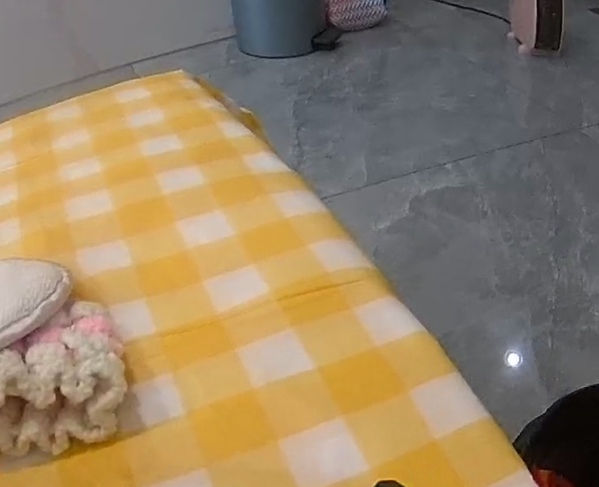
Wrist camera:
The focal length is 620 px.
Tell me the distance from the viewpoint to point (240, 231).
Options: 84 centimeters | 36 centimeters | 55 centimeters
36 centimeters
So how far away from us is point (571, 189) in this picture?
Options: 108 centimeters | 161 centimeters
108 centimeters
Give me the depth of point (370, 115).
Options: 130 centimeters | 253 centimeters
130 centimeters
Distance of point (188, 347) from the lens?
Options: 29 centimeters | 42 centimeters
29 centimeters
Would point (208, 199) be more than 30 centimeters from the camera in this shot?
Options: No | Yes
Yes
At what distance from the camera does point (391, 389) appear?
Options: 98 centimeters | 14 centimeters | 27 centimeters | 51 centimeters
27 centimeters
